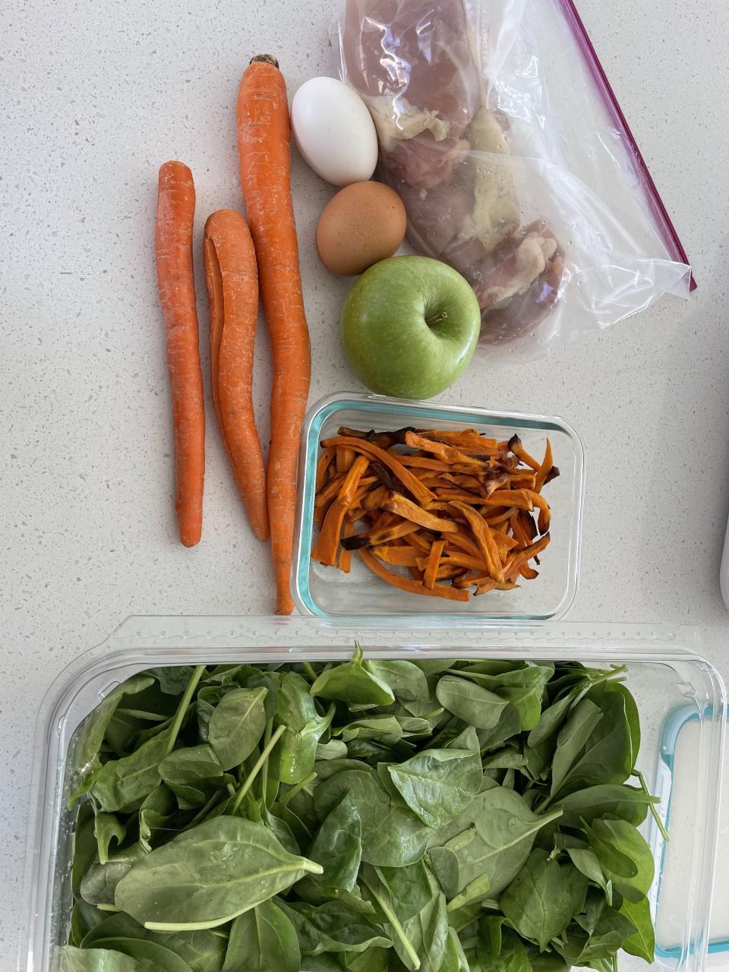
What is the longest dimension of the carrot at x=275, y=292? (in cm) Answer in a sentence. Along its longest axis, the carrot at x=275, y=292 measures 29.1 centimeters.
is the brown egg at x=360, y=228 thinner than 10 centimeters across Yes
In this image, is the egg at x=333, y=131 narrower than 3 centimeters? No
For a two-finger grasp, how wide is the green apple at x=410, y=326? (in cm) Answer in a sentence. The green apple at x=410, y=326 is roughly 7.3 centimeters across.
